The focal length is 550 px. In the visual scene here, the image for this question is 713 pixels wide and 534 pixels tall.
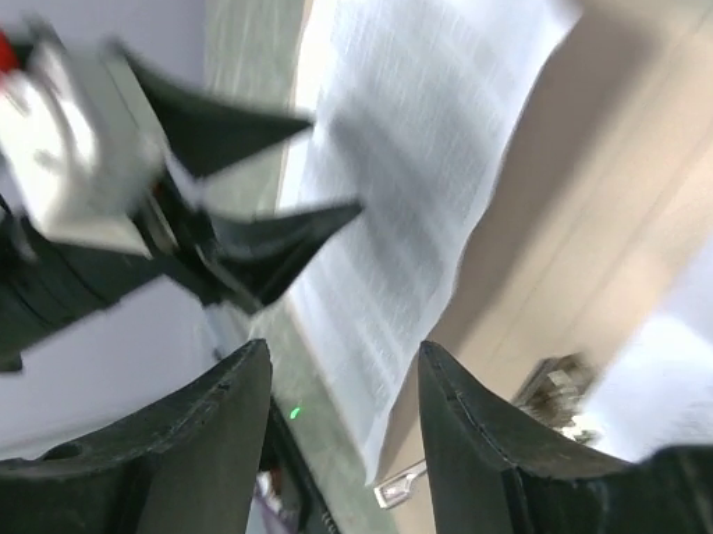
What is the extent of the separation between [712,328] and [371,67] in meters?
0.199

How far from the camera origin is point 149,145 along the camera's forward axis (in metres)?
0.170

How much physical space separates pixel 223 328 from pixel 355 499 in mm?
338

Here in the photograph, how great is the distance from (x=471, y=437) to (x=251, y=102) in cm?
42.4

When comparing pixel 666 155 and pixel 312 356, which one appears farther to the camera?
pixel 312 356

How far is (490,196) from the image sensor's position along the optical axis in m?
0.216

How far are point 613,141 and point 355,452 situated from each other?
0.917 ft

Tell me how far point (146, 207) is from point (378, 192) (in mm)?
122

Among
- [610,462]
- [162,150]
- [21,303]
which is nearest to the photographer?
[610,462]

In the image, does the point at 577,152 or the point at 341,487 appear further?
the point at 341,487

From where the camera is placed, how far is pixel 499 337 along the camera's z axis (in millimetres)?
225

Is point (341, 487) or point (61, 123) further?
point (341, 487)

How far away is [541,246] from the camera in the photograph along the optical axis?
19.8 centimetres

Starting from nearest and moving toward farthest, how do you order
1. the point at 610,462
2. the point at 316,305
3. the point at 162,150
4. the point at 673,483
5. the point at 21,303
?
the point at 673,483 → the point at 610,462 → the point at 162,150 → the point at 21,303 → the point at 316,305

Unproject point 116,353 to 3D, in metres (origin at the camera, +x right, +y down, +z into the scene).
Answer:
(-0.344, 0.125, 0.782)

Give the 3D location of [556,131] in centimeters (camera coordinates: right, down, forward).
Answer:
(6.7, -4.6, 18.5)

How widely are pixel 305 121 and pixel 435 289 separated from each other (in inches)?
4.97

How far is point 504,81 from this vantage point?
0.201 metres

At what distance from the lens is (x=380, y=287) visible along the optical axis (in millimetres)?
305

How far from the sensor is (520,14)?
190 mm

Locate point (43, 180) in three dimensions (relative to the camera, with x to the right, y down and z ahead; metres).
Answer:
(-0.094, -0.026, 0.166)

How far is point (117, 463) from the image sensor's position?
6.5cm

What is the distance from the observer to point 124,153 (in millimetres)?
166
